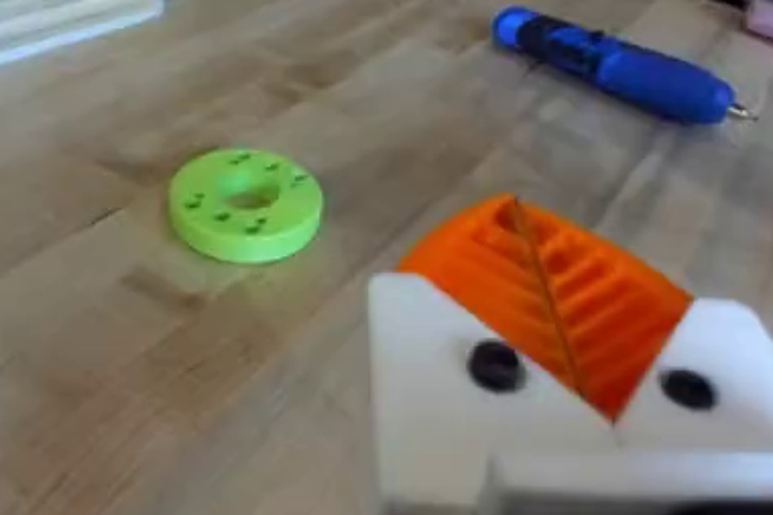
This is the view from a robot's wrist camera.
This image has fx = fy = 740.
Prompt: The length of the blue screwdriver near (672, 88) is what? Round it. Tell me briefly.
Response: Roughly 0.24 m.

Prompt: How wide is the blue screwdriver near (672, 88), so I know how far to open the claw? Round it. Tell me briefly.
Response: My estimate is 0.04 m.

Prompt: Now find how far the blue screwdriver near (672, 88) is from the small black screw near (495, 367). Round it. Tell me briefly.
Response: It's about 0.56 m.

Prompt: Work out which of the blue screwdriver near (672, 88) and the small black screw near (495, 367) is closer to the camera. Tell me briefly.
Response: Pretty sure it's the small black screw.

